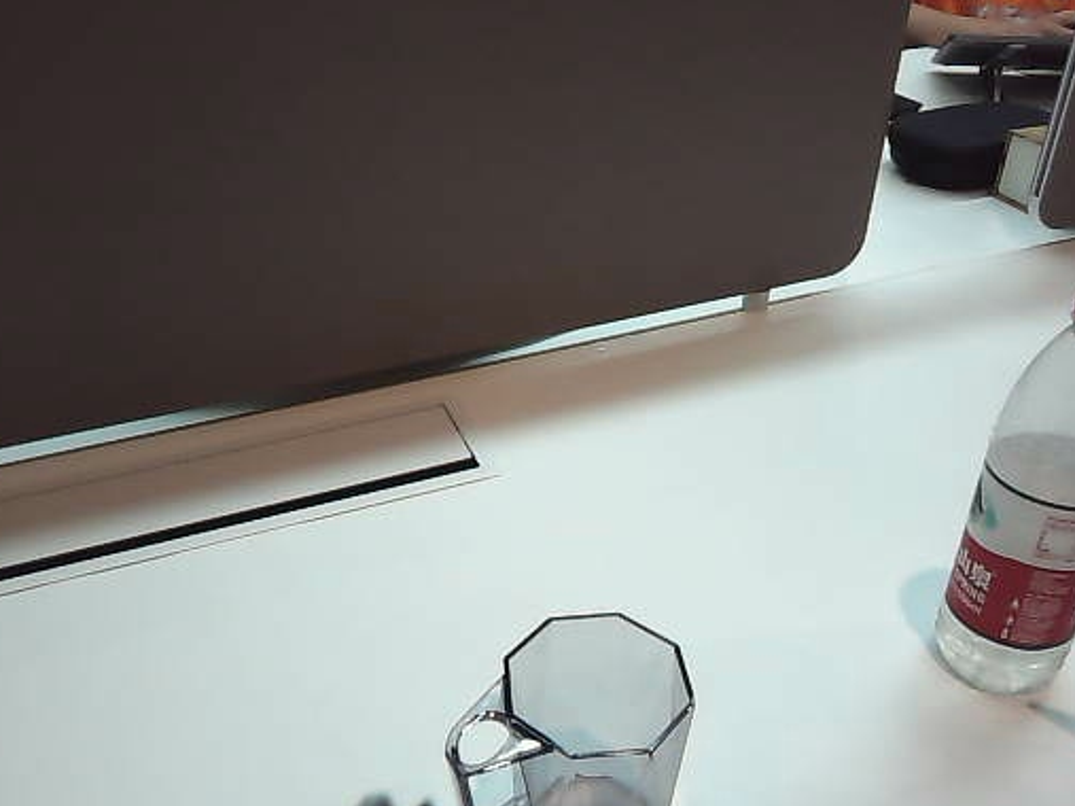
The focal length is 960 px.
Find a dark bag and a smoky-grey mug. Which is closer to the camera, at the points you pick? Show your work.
Dark bag: at (955, 138), depth ≈ 108.8 cm
Smoky-grey mug: at (594, 758), depth ≈ 37.0 cm
Compare the depths: 37.0 < 108.8
Answer: smoky-grey mug
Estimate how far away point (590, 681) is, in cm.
44.3
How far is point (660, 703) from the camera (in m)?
0.42
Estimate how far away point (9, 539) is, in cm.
65.9
